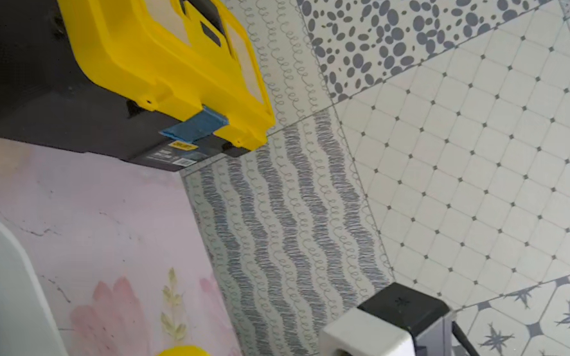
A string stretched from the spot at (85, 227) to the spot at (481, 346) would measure 591 mm.
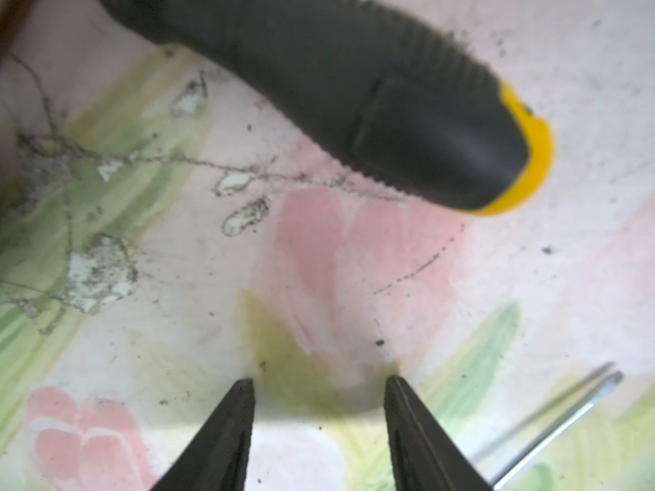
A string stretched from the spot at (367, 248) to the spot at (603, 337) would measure 85 mm.
